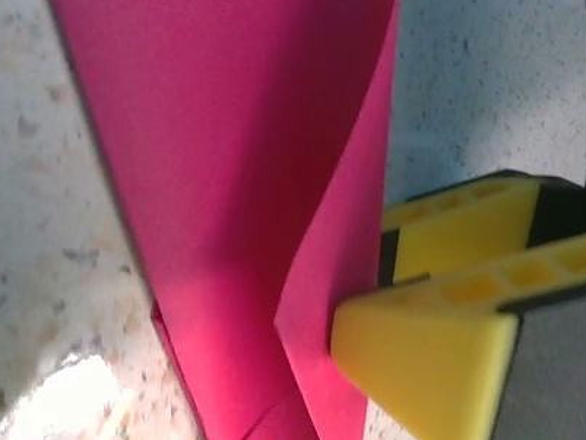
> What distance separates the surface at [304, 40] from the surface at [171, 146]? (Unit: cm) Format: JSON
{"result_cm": 4.0}
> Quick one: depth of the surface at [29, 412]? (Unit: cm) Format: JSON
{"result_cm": 9.7}
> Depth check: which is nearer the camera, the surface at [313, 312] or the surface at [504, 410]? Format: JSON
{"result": "surface at [504, 410]"}
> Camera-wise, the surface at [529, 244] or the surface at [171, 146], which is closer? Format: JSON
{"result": "surface at [171, 146]"}
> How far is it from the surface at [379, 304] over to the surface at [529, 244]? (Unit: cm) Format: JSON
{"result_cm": 6.3}
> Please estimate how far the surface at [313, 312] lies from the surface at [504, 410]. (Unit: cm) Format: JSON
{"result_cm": 4.2}
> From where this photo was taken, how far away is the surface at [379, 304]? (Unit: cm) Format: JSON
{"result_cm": 11.2}
